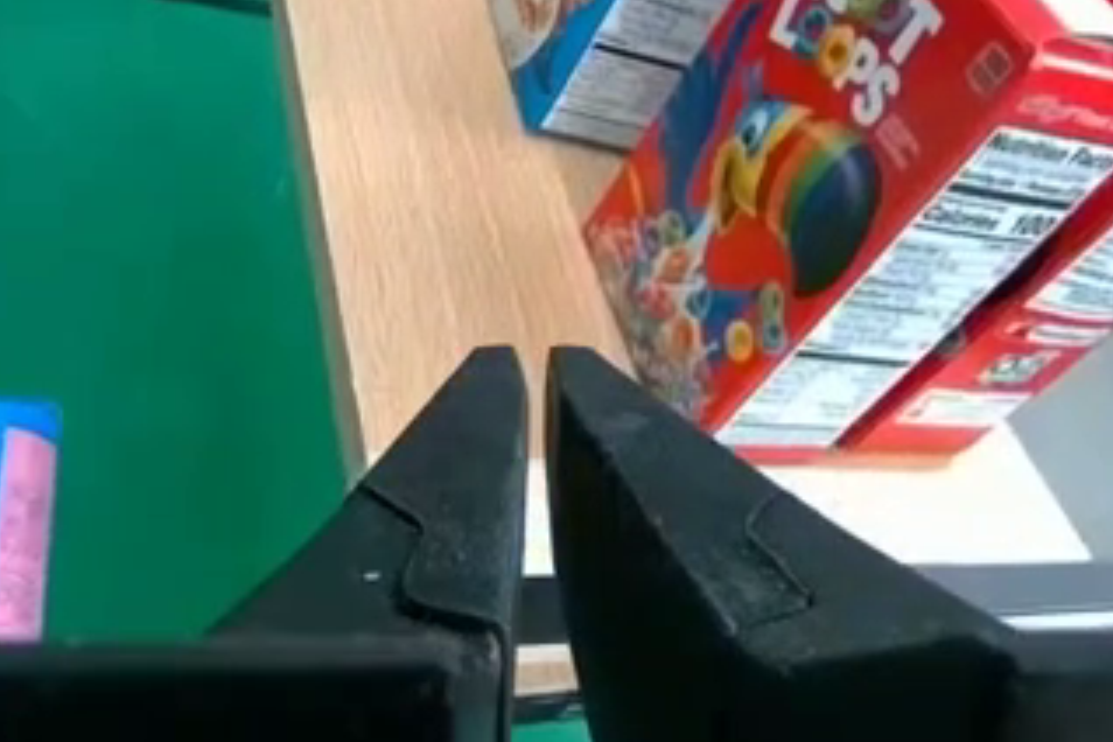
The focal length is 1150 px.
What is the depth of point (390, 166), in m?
0.293
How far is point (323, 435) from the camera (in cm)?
40.6
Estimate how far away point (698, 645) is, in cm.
6.3
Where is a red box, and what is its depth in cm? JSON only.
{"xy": [925, 92], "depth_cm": 20.3}
